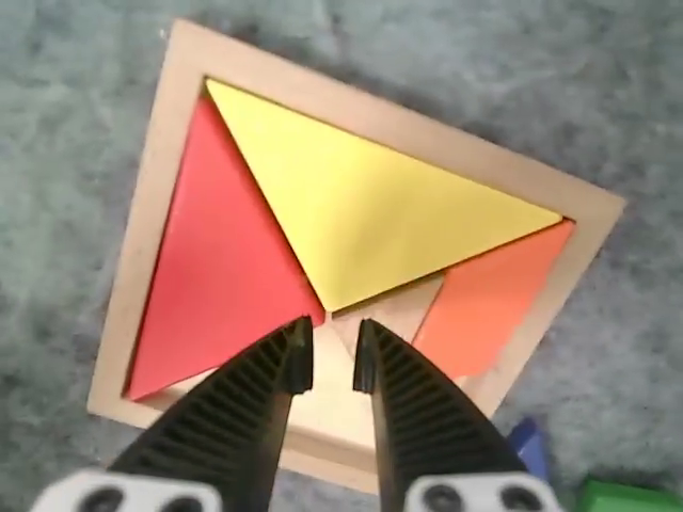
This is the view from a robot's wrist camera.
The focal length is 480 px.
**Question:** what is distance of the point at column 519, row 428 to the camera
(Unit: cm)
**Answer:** The camera sees the point at column 519, row 428 at a depth of 16.6 cm.

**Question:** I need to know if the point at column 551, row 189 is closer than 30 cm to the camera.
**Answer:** Yes.

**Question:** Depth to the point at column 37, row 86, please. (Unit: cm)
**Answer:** The distance between the lens and the point at column 37, row 86 is 13.0 cm.

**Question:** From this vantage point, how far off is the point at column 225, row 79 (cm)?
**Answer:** Along the camera's viewing axis, the point at column 225, row 79 is 12.0 cm out.

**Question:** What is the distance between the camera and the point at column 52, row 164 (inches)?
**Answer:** The point at column 52, row 164 appears at a camera distance of 5.4 in.

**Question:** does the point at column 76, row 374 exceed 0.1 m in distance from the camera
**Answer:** Yes.

